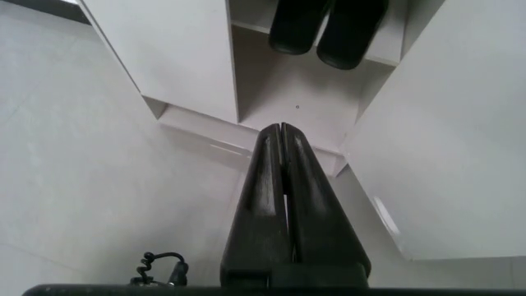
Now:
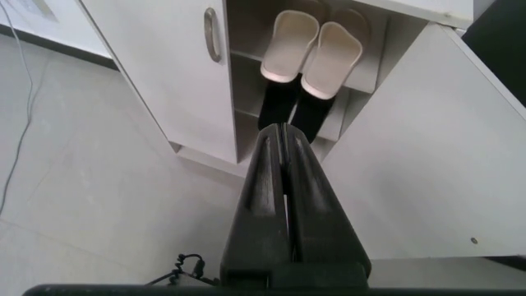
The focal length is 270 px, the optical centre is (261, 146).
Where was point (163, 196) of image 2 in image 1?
[137, 176]
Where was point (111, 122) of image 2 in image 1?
[76, 85]
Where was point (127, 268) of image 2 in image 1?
[84, 274]
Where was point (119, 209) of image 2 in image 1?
[78, 193]
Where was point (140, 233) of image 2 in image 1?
[104, 225]
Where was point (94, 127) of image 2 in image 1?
[54, 92]
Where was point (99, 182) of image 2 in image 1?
[53, 158]
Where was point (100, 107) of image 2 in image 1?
[64, 68]
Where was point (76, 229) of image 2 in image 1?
[18, 222]
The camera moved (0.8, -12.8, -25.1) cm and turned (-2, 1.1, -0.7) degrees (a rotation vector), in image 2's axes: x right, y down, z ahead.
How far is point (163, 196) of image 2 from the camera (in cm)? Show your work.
Match in image 1: (137, 176)
Lens distortion: small
With the camera's turn undone = (137, 176) rotated by (2, -1.1, 0.7) degrees = (131, 165)
Parallax in x = 131 - 163 = -32 px
Pixels from centre = 131 - 261 = -130 px
Depth = (focal length · move right - pixels from centre · move ahead) / parallax = (270 · 0.8 - (-130) · (-25.1)) / (-32) = (216 - 3263) / (-32) = -3047 / (-32) = 95.2 cm
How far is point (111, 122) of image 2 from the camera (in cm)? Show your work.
Match in image 1: (76, 85)
Lens distortion: small
With the camera's turn undone = (76, 85) rotated by (2, -1.1, 0.7) degrees = (67, 72)
Parallax in y = 72 - 122 = -50 px
Pixels from centre = 72 - 146 = -74 px
Depth = (focal length · move down - pixels from centre · move ahead) / parallax = (270 · (-12.8) - (-74) · (-25.1)) / (-50) = (-3456 - 1857.4) / (-50) = -5313.4 / (-50) = 106.3 cm
